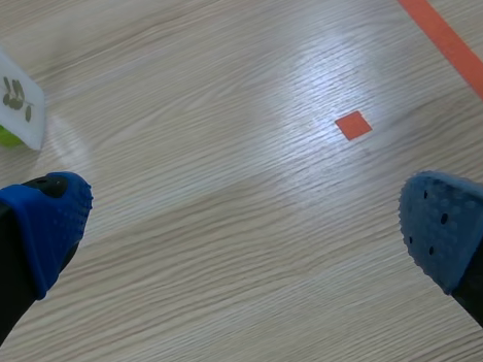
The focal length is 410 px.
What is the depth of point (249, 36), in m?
0.356
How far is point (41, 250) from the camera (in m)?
0.092
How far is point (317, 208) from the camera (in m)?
0.289
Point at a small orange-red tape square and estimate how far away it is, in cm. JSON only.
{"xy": [352, 124], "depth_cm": 30.8}
